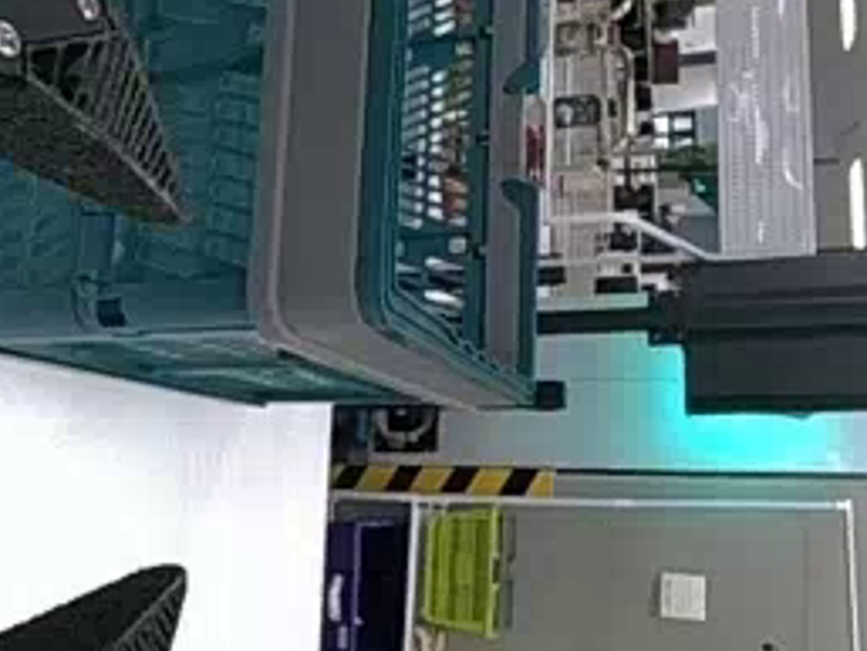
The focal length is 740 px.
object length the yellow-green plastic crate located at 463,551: 12 inches.
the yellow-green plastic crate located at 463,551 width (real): 8 inches.
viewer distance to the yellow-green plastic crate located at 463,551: 76 inches.
